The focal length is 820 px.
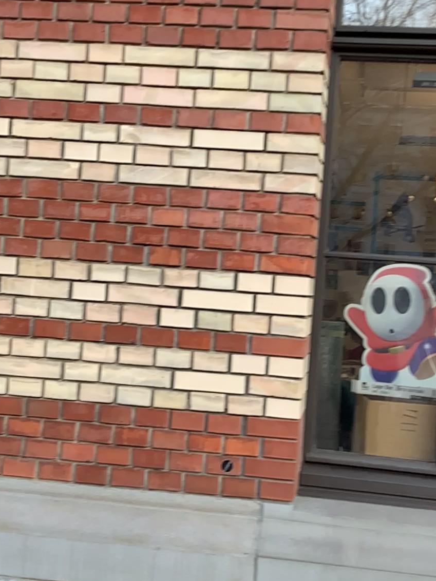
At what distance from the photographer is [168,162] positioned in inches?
112

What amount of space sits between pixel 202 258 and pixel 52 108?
2.49 ft

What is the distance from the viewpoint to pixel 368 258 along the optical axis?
300cm

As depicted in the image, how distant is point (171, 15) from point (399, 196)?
1043mm

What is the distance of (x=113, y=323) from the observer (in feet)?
9.46

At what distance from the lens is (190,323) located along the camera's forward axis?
2833 millimetres

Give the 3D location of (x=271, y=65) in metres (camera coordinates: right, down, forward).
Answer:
(0.18, -0.77, 2.75)

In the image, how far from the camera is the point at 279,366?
2.77m

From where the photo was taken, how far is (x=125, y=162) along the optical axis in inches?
113

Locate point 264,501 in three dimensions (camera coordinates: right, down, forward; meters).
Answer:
(0.16, 0.71, 2.80)

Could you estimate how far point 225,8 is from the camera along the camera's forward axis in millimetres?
2787

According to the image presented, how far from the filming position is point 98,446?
9.52 ft

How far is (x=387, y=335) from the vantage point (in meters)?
3.14

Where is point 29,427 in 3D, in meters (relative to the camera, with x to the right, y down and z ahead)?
(-0.66, 0.48, 2.94)

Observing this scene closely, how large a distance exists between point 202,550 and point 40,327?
0.95 m

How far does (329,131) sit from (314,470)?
123 centimetres
